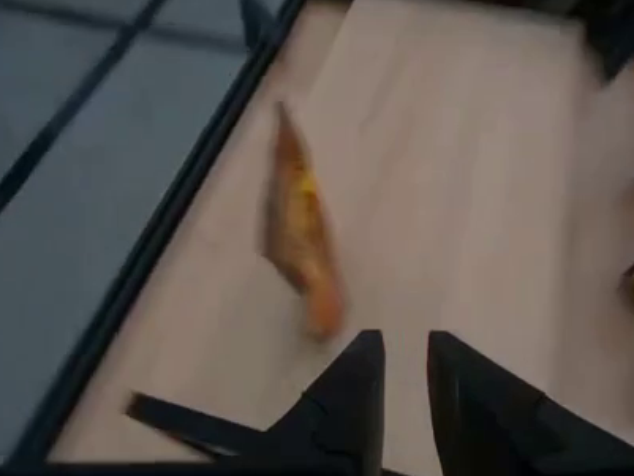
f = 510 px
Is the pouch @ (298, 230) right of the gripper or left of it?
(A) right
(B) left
B
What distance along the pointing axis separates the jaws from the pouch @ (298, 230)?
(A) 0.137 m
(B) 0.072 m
A
